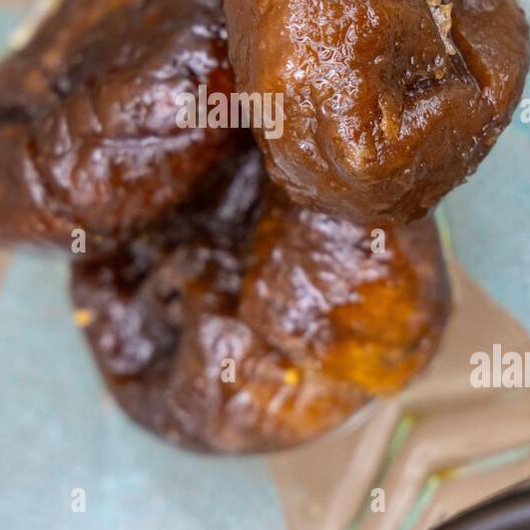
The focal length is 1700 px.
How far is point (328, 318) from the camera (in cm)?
18.9
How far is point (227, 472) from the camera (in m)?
0.22
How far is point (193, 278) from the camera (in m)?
0.20
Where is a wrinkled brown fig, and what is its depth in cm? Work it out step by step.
Location: (260, 315)
Edge pixels: (86, 333), (449, 297)
Apparent span = √((449 − 86)² + (333 − 297)²) = 365 px
Real span ≈ 4.2 cm
Distance = focal length × real span ÷ apparent span = 1700 × 4.2 ÷ 365 = 19.6 cm
